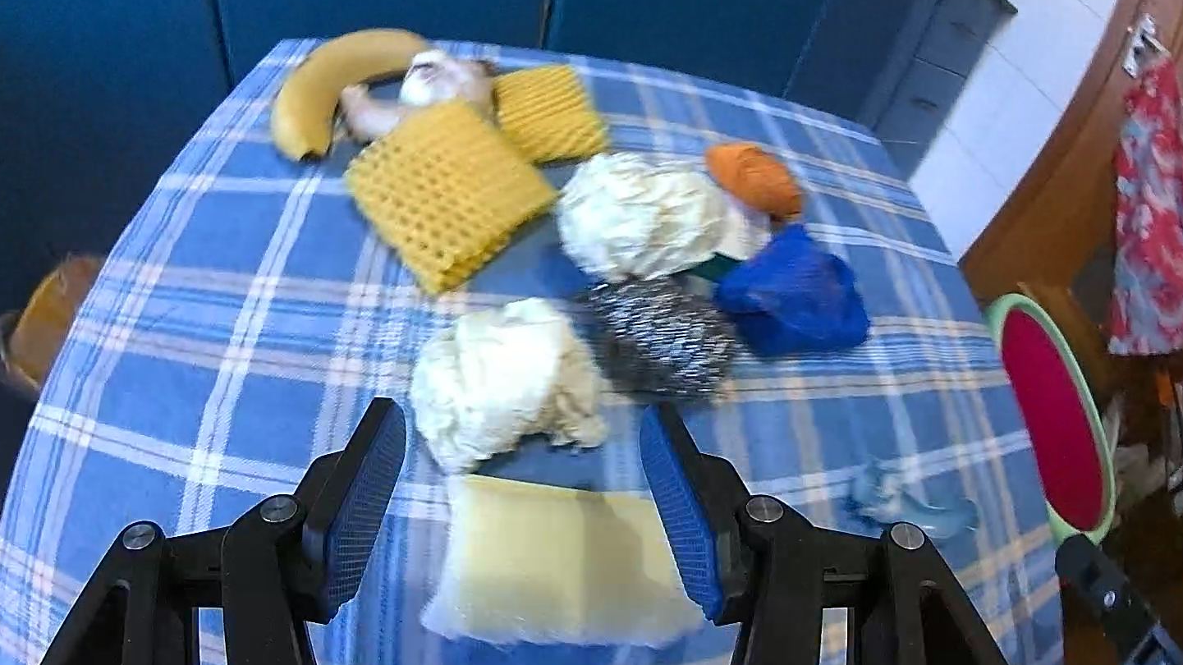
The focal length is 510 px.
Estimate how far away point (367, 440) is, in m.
0.096
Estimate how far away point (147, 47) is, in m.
0.391
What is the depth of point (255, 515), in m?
0.070
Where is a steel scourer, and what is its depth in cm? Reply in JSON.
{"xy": [662, 341], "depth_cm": 17.3}
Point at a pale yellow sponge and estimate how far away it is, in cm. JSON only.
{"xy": [564, 563], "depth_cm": 13.1}
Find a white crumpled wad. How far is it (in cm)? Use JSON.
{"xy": [506, 382], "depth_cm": 14.6}
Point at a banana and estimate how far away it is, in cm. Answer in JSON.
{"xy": [326, 87], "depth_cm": 26.7}
